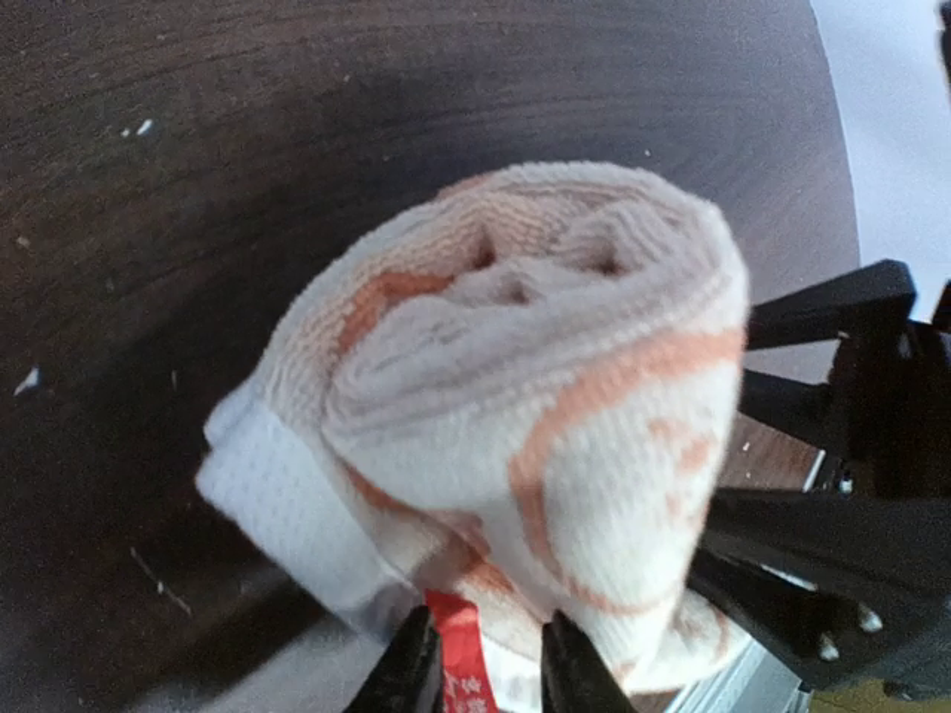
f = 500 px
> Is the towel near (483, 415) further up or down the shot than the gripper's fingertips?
Up.
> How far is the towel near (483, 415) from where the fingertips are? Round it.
6 centimetres.
